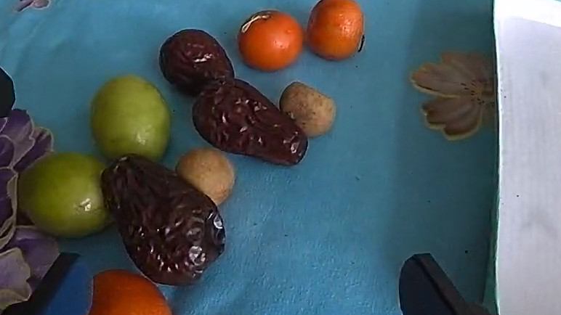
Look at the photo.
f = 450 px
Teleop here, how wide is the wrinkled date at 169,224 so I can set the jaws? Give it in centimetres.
3.5 cm
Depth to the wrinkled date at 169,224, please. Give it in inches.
6.0 in
